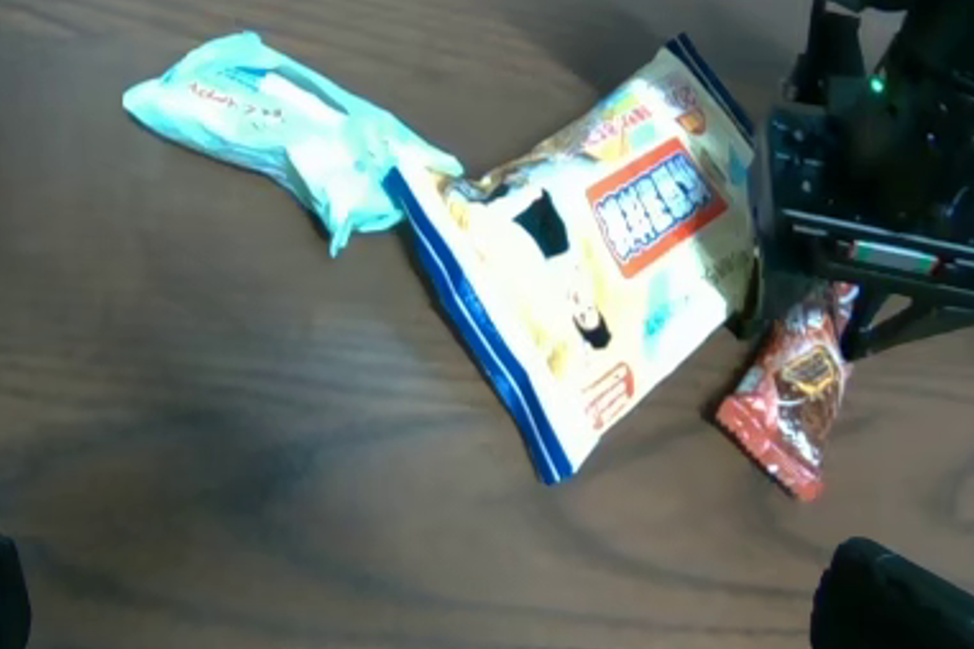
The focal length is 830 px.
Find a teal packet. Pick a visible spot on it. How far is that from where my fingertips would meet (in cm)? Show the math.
Where the fingertips would meet: pixel (407, 584), depth ~ 9.5 cm
Teal packet: pixel (241, 106), depth ~ 34.0 cm
Forward = object depth - fingertip depth = 34.0 - 9.5 = 24.5 cm
Right of the fingertips ~ -7.0 cm
Down from the fingertips ~ -10.9 cm
Total distance = sqrt(forward**2 + right**2 + down**2) = sqrt(24.5**2 + (-7.0)**2 + (-10.9)**2) = 27.7 cm
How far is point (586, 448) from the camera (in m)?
0.32
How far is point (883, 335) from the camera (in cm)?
34.8
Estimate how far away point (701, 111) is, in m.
0.40
